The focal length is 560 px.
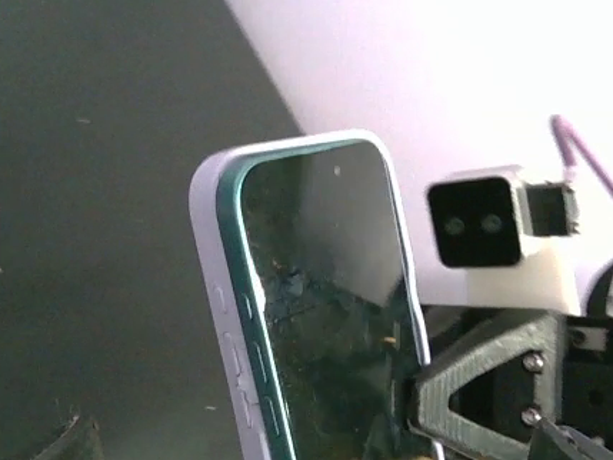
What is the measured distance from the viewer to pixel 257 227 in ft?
0.459

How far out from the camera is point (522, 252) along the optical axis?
23.8 centimetres

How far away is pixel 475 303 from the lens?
25.9 centimetres

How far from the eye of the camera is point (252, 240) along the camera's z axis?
13.8 cm

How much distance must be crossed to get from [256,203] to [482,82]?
0.645 meters

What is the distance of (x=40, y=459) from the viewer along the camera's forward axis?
7.5 centimetres

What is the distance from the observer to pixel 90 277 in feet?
1.125

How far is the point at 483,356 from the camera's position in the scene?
19.7cm

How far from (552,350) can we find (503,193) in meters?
0.067

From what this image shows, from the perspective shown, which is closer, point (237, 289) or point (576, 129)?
point (237, 289)

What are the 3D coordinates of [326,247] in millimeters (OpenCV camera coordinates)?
(6, 5, 158)

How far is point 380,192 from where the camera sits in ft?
0.584

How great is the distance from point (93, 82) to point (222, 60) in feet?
0.772

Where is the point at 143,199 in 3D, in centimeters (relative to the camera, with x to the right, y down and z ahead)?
(-12.1, -2.2, 42.0)

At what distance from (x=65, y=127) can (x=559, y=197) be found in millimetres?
319

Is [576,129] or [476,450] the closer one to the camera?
[476,450]

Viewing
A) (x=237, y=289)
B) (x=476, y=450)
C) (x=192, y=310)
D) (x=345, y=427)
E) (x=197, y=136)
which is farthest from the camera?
(x=197, y=136)

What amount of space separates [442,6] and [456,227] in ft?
1.823

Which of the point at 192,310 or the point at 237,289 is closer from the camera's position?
the point at 237,289

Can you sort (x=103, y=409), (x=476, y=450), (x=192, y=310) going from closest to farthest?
1. (x=476, y=450)
2. (x=103, y=409)
3. (x=192, y=310)

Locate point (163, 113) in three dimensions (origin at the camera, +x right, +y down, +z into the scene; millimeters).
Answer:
(-125, -102, 501)

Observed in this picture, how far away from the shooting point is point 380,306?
6.85 inches

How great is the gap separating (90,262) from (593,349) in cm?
28.2
